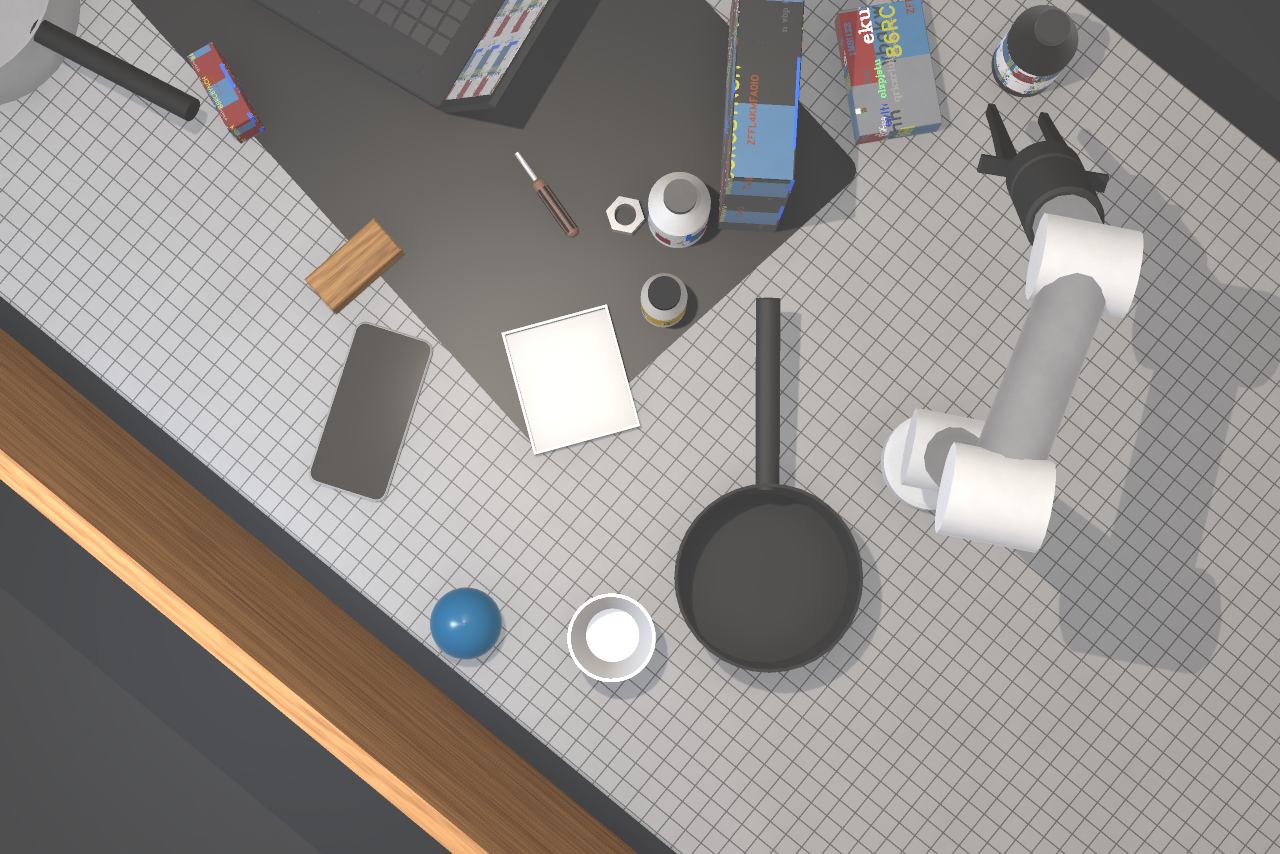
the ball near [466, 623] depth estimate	2.07 m.
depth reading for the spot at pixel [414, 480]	2.14 m.
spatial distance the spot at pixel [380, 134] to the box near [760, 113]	0.45 m.
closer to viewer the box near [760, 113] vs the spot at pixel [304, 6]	The box near [760, 113].
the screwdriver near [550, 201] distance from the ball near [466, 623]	0.41 m.
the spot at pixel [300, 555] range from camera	2.83 m.
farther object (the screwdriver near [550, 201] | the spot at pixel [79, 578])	The spot at pixel [79, 578].
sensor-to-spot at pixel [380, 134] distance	2.16 m.
